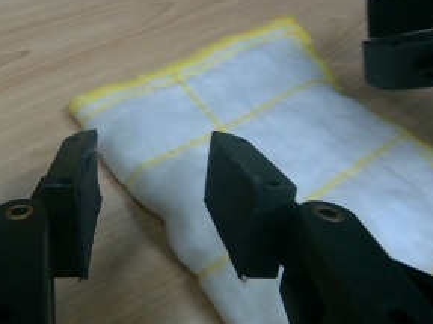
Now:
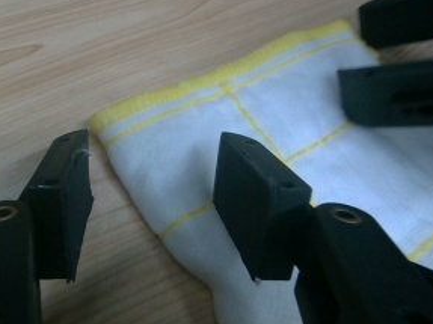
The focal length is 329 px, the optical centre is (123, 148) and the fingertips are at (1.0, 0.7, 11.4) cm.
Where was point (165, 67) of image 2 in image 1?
[128, 64]
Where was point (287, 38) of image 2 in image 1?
[229, 37]
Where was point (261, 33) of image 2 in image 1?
[209, 35]
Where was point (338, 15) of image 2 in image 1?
[274, 18]
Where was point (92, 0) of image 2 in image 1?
[69, 15]
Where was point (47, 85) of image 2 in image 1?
[34, 80]
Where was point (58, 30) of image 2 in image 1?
[42, 39]
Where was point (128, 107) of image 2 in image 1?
[97, 93]
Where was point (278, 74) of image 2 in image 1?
[217, 65]
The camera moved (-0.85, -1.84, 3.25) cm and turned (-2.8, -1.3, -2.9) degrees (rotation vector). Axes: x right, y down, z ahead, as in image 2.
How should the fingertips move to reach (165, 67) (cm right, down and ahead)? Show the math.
Match in image 1: (128, 64)
Lens distortion: small
Corrected for the turn = (128, 64) rotated by (2.8, 1.3, 2.9) degrees = (140, 47)
Parallax in x = 140 - 165 = -25 px
Pixels from centre = 140 - 123 = 17 px
Depth = (focal length · move right - pixels from centre · move ahead) / parallax = (329 · (-0.85) - 17 · 3.25) / (-25) = (-279.65 - 55.25) / (-25) = -334.9 / (-25) = 13.4 cm
Right of the camera = (x - centre x) · depth / focal length = (165 - 123) · 13.4 / 329 = 1.7 cm
Down from the camera = (y - centre y) · depth / focal length = (67 - 148) · 13.4 / 329 = -3.3 cm
Offset = (right, down, depth) - fingertips = (1.7, -3.3, 13.4) - (1.0, 0.7, 11.4) = (0.7, -4.0, 2.0) cm
Is that point where the fingertips would close? no
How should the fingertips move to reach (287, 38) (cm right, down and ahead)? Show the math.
Match in image 1: (229, 37)
Lens distortion: small
Corrected for the turn = (229, 37) rotated by (2.8, 1.3, 2.9) degrees = (245, 24)
Parallax in x = 245 - 287 = -42 px
Pixels from centre = 245 - 123 = 122 px
Depth = (focal length · move right - pixels from centre · move ahead) / parallax = (329 · (-0.85) - 122 · 3.25) / (-42) = (-279.65 - 396.5) / (-42) = -676.15 / (-42) = 16.1 cm
Right of the camera = (x - centre x) · depth / focal length = (287 - 123) · 16.1 / 329 = 8.0 cm
Down from the camera = (y - centre y) · depth / focal length = (38 - 148) · 16.1 / 329 = -5.4 cm
Offset = (right, down, depth) - fingertips = (8.0, -5.4, 16.1) - (1.0, 0.7, 11.4) = (7.0, -6.1, 4.7) cm
Is that point where the fingertips would close? no
